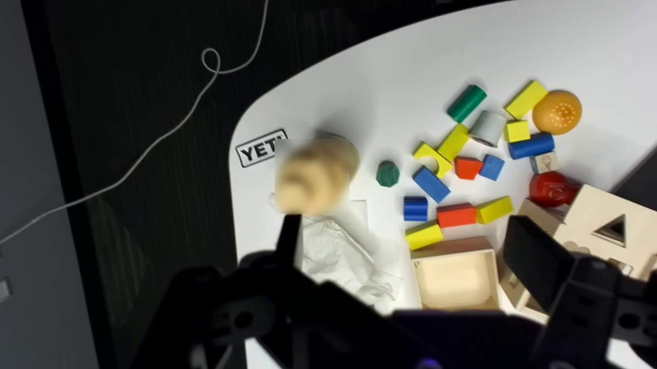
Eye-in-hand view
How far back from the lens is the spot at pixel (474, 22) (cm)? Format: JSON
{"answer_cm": 59.2}
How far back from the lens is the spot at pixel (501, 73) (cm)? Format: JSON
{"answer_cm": 60.0}
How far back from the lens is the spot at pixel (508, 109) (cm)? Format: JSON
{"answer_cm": 60.1}
